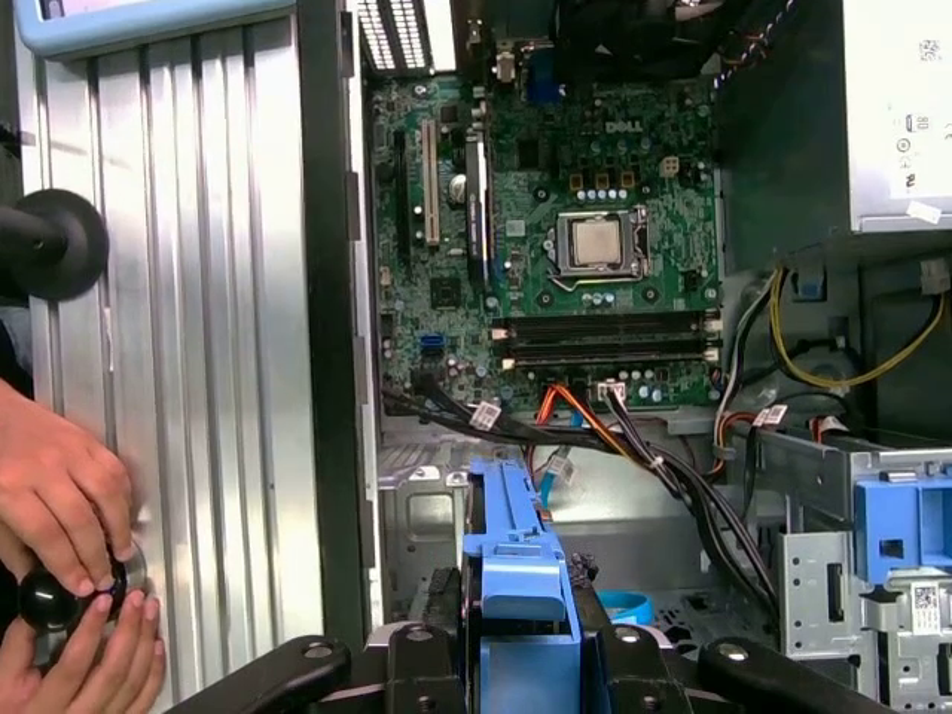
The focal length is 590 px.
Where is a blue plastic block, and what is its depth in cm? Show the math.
Pixel: (903, 519)
Opposite edges: (902, 484), (902, 567)
Span in pixels = 567 − 484 = 83 px
Physical span ≈ 3.9 cm
Distance = focal length × physical span / span in pixels = 590 × 3.9 / 83 = 27.7 cm
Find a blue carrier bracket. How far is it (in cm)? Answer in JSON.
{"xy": [57, 29], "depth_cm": 41.1}
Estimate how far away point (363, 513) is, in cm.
27.1
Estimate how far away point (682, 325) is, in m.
0.415
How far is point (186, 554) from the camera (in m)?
0.446
